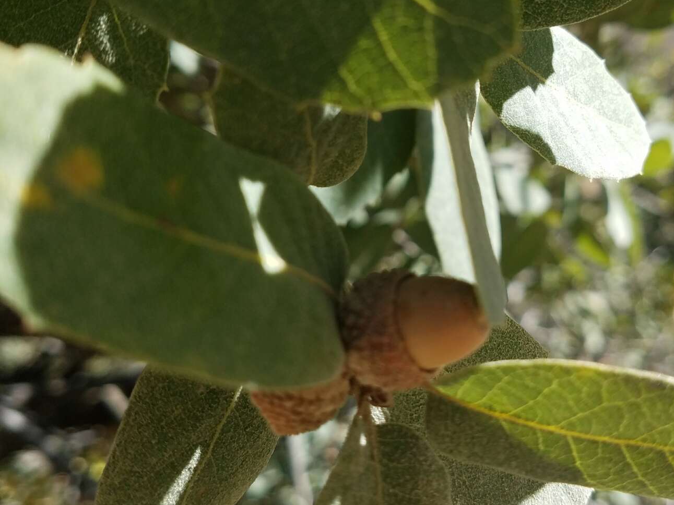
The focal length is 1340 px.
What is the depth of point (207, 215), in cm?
12.3
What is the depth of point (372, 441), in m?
0.156
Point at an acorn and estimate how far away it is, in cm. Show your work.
Location: (408, 327)
Endpoints: (344, 344), (480, 309)
Size in pixels = √((480 - 344)² + (344 - 309)²) = 140 px
Actual size ≈ 1.4 cm
Distance = focal length · actual size / size in pixels = 1340 · 1.4 / 140 = 13.4 cm
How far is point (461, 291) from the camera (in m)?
0.136
